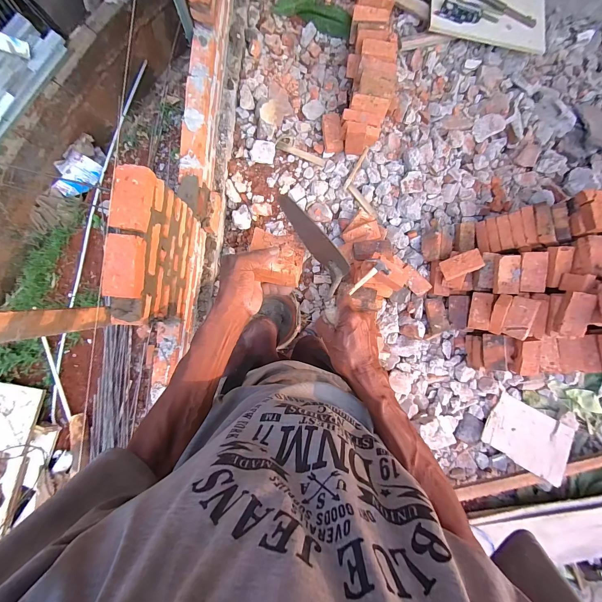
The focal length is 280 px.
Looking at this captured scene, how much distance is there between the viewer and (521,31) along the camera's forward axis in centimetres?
124.0

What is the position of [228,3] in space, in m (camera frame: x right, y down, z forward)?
(-0.297, -1.226, 1.154)

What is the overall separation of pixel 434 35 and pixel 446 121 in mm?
367

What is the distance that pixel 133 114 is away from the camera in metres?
2.02

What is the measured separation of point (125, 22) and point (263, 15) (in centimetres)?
114.1

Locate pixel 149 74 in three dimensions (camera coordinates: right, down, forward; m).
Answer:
(-1.109, -1.658, 2.063)

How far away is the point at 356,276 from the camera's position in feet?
3.86

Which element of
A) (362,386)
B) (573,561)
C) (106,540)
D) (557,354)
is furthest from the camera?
(573,561)

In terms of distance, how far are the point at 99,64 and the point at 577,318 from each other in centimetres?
286.6

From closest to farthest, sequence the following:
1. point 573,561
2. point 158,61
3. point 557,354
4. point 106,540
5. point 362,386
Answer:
point 106,540 < point 362,386 < point 557,354 < point 573,561 < point 158,61

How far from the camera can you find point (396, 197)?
130.9cm

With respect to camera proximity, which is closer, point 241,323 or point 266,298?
point 241,323

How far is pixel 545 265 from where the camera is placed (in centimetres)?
106.7

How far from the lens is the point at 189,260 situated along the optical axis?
1.09 meters

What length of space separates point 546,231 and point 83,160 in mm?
2793

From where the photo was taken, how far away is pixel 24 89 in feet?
5.35

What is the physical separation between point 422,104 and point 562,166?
739 millimetres

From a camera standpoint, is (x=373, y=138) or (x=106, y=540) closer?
(x=106, y=540)

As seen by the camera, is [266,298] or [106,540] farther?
[266,298]

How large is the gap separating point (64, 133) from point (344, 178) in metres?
1.98

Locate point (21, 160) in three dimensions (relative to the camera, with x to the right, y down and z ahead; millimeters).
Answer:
(-1756, -889, 1790)

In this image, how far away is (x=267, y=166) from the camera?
51.81 inches

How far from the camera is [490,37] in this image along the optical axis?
127.4cm
